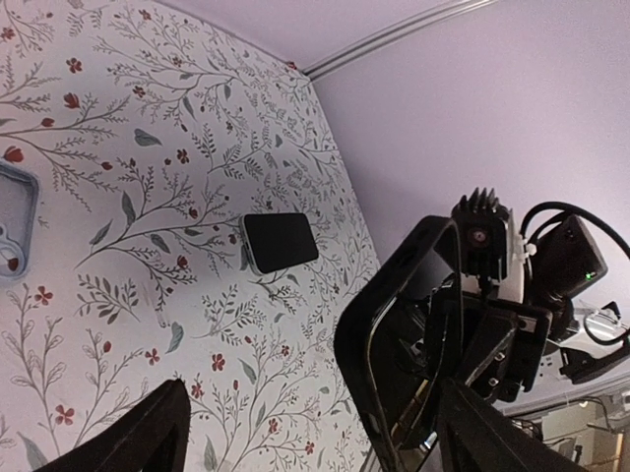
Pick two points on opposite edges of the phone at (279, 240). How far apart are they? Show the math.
Physical size: about 6.9 cm
Endpoints: (271, 213), (287, 267)
Apparent size = sqrt((287 - 271)^2 + (267 - 213)^2) = 56 px
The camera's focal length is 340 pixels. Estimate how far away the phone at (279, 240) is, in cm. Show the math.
Depth = focal length * physical size / apparent size = 340 * 6.9 / 56 = 41.9 cm
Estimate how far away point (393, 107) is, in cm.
73.4
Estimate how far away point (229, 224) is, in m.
0.348
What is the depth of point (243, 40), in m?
0.523
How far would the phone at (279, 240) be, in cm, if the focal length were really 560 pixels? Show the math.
Depth = focal length * physical size / apparent size = 560 * 6.9 / 56 = 69.0 cm
